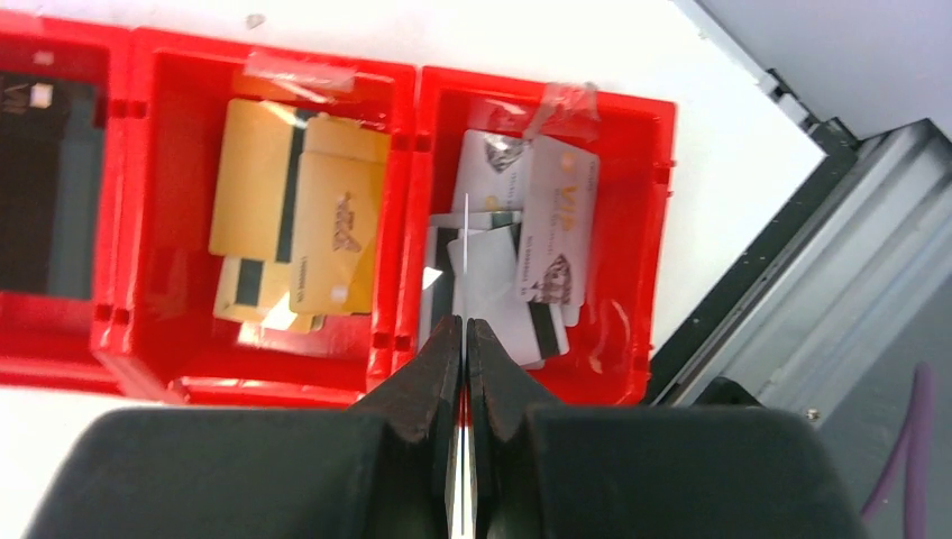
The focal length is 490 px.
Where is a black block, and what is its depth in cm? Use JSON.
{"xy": [46, 185], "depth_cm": 25.8}
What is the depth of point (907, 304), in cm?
32.3
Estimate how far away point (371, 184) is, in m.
0.274
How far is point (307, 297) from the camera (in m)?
0.264
